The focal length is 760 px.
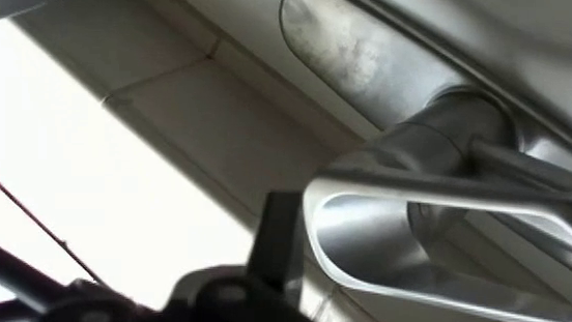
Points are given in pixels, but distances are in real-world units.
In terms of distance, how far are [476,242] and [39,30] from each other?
0.26m

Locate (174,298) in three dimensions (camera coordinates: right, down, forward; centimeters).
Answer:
(-1.8, 2.2, 12.6)

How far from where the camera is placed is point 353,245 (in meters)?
0.28

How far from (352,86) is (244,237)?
97 millimetres

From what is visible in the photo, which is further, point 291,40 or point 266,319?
point 291,40

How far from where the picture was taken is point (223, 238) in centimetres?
37.5

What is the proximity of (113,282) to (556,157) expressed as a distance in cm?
25.3

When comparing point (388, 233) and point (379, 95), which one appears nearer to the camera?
point (388, 233)

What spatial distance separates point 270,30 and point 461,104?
5.06 inches

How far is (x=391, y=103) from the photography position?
0.38 m

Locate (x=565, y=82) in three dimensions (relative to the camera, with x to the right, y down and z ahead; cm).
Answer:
(12.5, -3.5, 32.9)

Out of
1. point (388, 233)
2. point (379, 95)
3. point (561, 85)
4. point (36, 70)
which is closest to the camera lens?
point (388, 233)

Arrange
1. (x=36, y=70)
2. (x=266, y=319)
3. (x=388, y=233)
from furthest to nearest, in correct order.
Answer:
(x=36, y=70), (x=388, y=233), (x=266, y=319)

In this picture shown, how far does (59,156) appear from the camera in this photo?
0.43 m

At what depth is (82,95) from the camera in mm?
399

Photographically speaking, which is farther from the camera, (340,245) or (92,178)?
(92,178)

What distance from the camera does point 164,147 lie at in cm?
38.4

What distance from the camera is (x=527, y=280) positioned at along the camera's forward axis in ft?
1.22

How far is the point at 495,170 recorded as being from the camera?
287mm

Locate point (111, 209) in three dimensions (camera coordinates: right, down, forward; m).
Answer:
(-0.092, 0.026, 0.419)

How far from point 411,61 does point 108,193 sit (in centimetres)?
17.5

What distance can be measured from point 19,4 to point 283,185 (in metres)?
0.15

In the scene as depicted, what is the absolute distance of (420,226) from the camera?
0.27 meters
